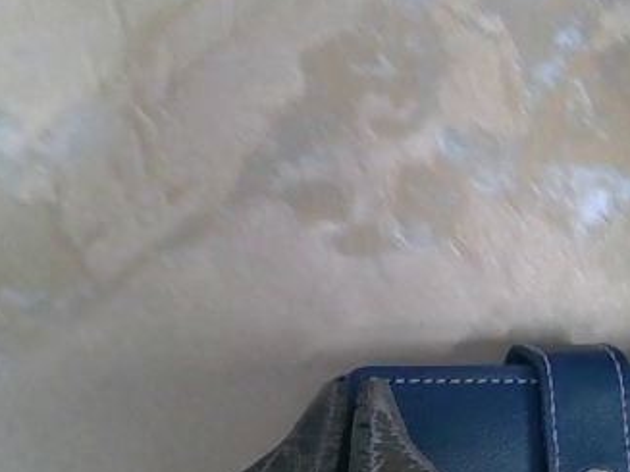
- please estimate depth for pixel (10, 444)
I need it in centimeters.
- 15cm.
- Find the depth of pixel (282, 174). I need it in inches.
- 7in.
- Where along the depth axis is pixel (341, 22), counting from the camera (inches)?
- 7in.
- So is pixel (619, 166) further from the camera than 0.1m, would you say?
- Yep.
